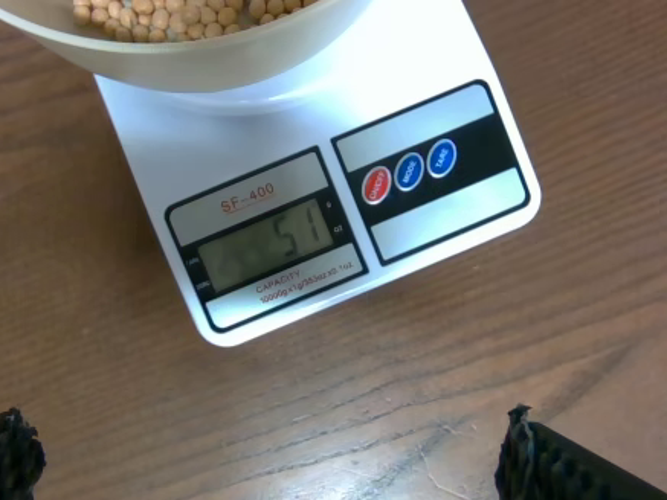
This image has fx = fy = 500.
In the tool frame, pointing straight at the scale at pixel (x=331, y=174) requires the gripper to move up.
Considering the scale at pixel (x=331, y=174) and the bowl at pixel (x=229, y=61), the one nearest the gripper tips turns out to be the bowl.
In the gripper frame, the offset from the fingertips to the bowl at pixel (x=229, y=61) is 1.1 cm to the left, 6.5 cm up and 7.2 cm forward.
